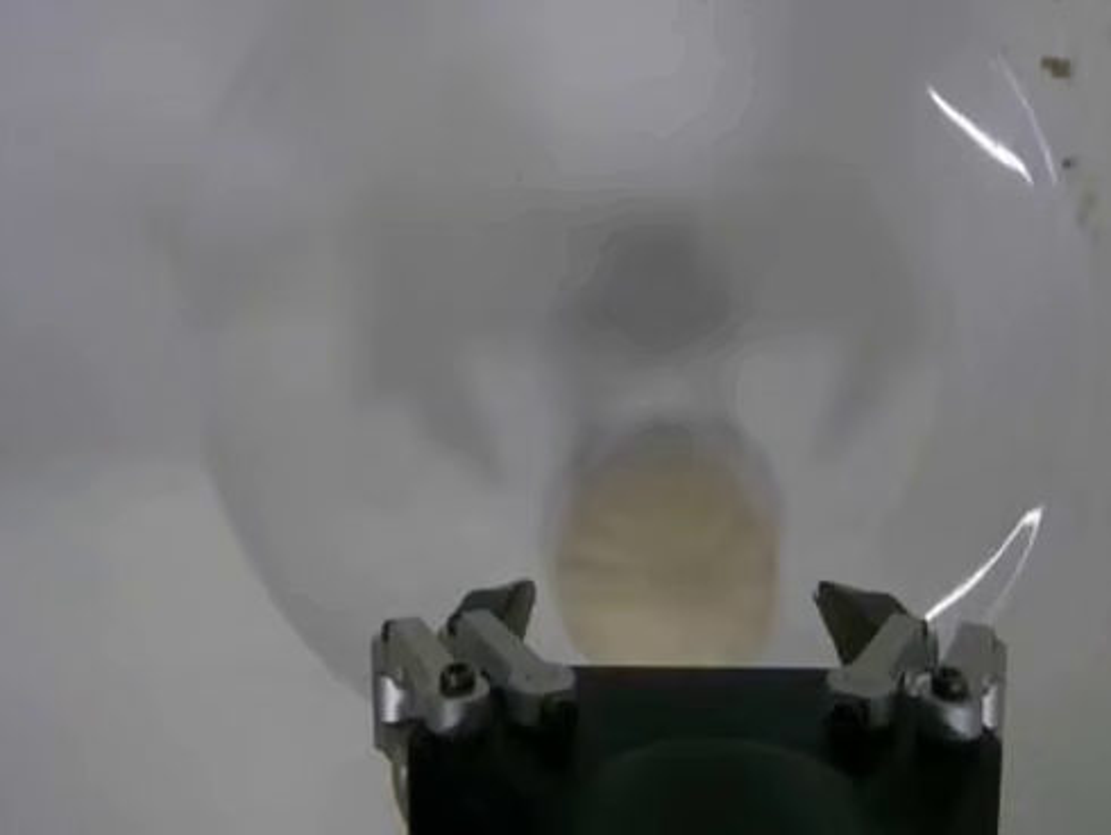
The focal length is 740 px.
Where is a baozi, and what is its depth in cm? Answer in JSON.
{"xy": [670, 541], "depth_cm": 27.3}
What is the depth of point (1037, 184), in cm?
29.3
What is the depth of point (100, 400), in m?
0.253
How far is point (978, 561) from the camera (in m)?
0.301
